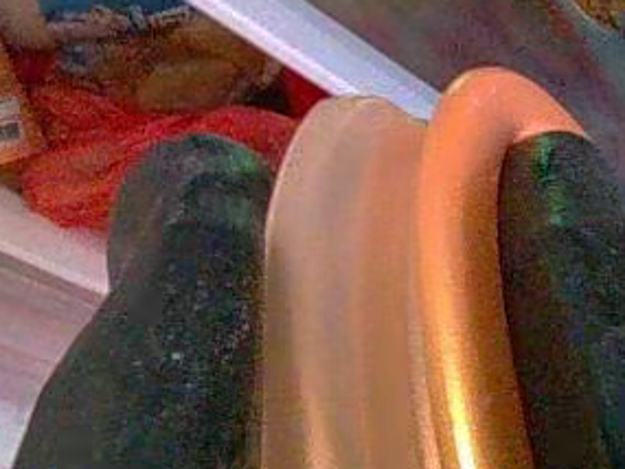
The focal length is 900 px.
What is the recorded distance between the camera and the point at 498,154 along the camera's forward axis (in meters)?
0.09

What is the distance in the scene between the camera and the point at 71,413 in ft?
0.21

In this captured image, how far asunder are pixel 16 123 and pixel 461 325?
0.43 m

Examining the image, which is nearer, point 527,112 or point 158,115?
point 527,112

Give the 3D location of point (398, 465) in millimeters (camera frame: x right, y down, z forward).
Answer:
(7, 18, 70)

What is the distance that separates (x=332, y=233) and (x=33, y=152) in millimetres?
424

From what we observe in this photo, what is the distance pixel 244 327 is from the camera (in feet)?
0.23

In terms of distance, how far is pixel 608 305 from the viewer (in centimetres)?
6.7

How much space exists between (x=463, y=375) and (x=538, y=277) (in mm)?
10

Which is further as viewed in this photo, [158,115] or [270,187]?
[158,115]

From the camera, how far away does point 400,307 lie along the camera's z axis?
77mm

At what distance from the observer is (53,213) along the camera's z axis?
19.00 inches

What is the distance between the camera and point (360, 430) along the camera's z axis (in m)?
0.07

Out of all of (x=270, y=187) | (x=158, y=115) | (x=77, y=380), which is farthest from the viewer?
(x=158, y=115)

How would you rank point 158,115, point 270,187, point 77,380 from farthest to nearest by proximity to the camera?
point 158,115, point 270,187, point 77,380

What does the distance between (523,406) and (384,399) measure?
11mm

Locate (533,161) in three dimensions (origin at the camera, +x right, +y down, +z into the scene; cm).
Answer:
(2.1, -0.7, 8.5)

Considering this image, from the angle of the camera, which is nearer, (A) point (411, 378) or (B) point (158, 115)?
(A) point (411, 378)

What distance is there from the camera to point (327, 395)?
0.07m

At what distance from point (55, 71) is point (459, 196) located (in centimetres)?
47.3

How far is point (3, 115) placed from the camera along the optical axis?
0.46 m

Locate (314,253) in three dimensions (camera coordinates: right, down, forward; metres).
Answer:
(0.000, 0.002, 0.083)

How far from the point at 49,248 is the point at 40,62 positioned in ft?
0.37
